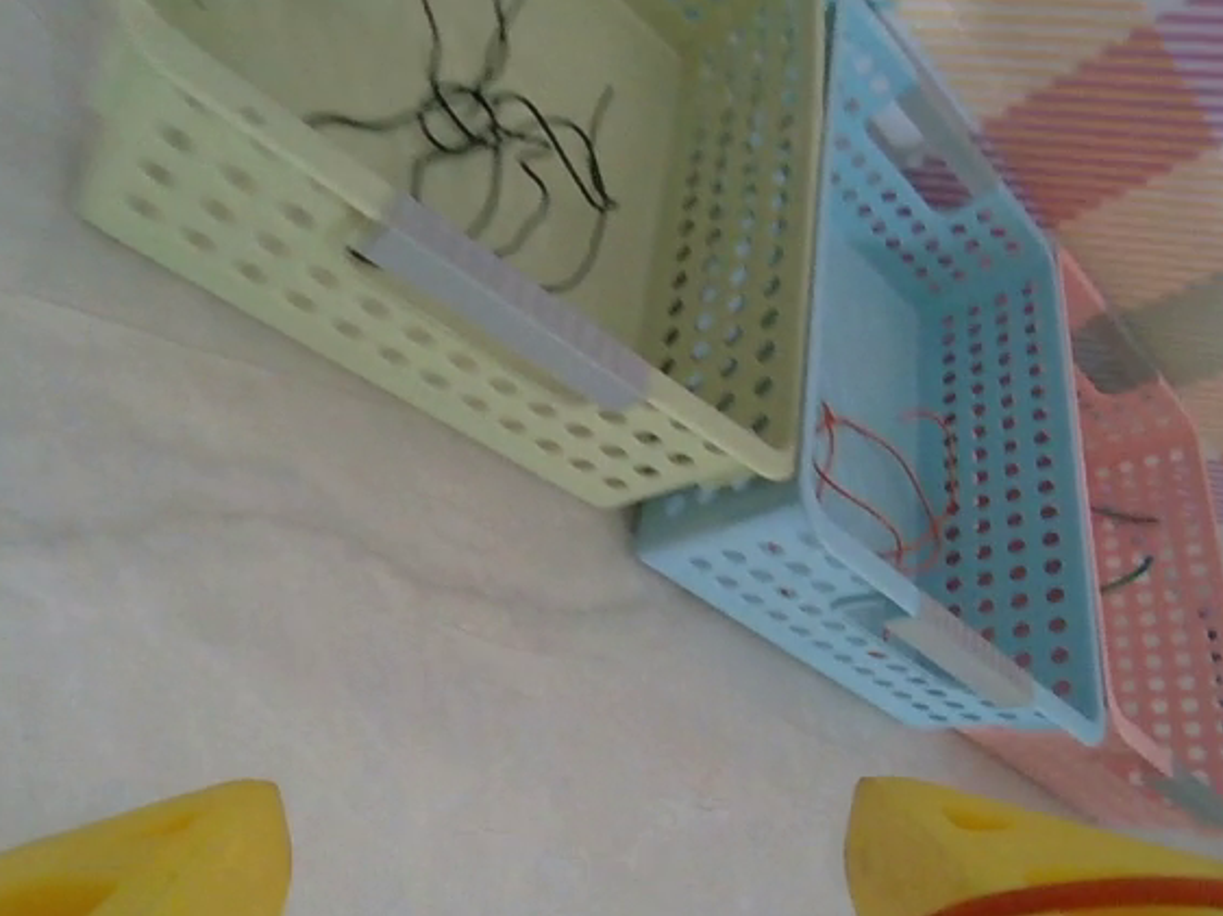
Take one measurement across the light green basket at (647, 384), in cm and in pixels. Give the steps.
Actual span ≈ 21.9 cm
Edge pixels: (125, 241), (810, 241)
Span in pixels = 810 - 125 = 685 px
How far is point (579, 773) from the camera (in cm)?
27.7
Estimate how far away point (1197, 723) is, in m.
0.503
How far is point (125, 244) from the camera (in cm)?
22.6
